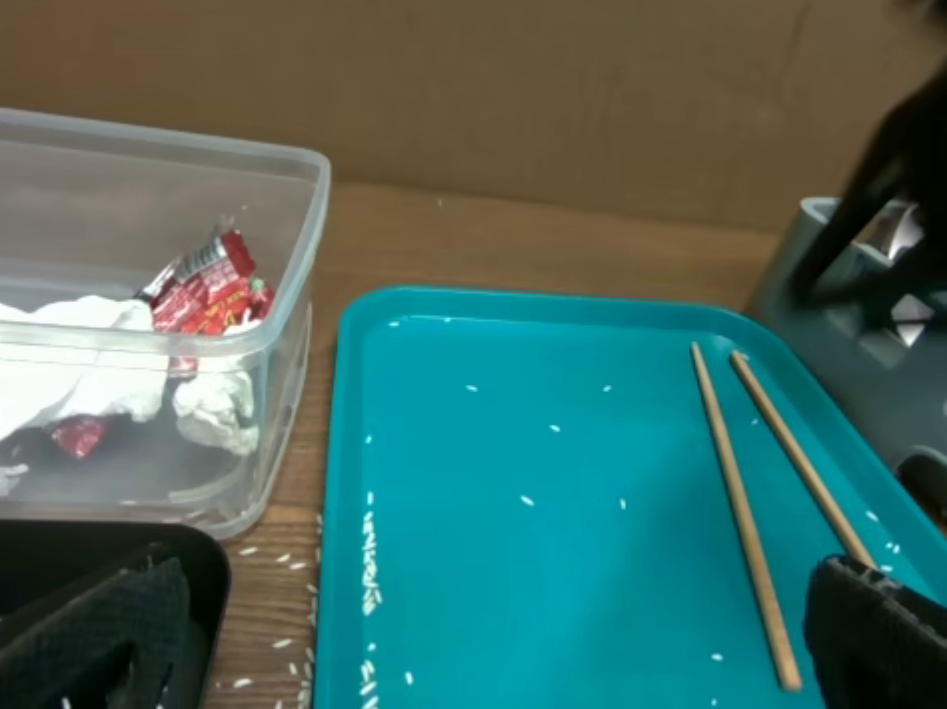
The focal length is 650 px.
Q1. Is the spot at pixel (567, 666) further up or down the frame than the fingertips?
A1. down

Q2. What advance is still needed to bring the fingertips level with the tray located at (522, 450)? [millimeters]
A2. 214 mm

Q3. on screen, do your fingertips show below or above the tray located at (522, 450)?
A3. below

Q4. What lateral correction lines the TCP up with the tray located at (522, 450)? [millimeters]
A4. 12 mm right

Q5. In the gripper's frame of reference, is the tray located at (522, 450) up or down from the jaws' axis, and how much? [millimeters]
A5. 125 mm down

